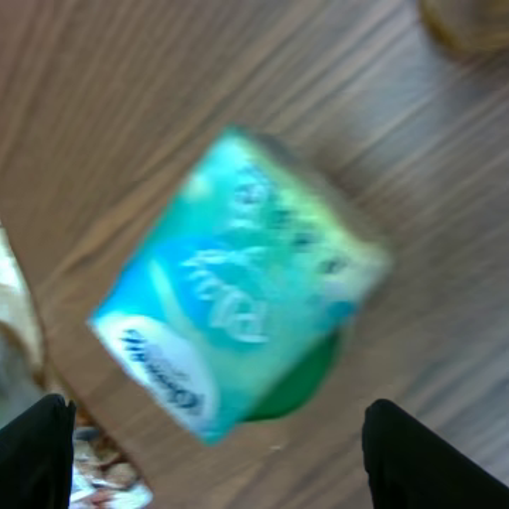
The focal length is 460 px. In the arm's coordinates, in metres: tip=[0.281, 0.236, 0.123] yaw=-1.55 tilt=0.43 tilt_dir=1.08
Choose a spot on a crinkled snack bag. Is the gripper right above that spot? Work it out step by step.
Crinkled snack bag: pixel (260, 260)
Spot straight below the gripper: (262, 375)
Error right in the image ≈ -0.001 m
Error up in the image ≈ 0.029 m
Image right, in the arm's axes = (cos(yaw), sin(yaw)) = (cos(-1.55), sin(-1.55)) = (0.021, -1.000)
Image up, in the arm's axes = (-sin(yaw), cos(yaw)) = (1.000, 0.021)
Move = error right × image right + error up × image up = -0.001 × (0.021, -1.000) + 0.029 × (1.000, 0.021) = (0.029, 0.002) m
Goal = tip + move = (0.281, 0.236) + (0.029, 0.002) = (0.310, 0.238) m
Distance to move = √(0.029² + 0.002²) = 0.029 m
Lined up (within 0.02 m)? 0.029 ≥ 0.02, so no
